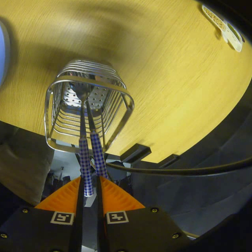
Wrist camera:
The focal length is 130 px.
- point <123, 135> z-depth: 11.9 inches
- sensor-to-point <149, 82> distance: 8.2 inches
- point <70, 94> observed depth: 7.6 inches
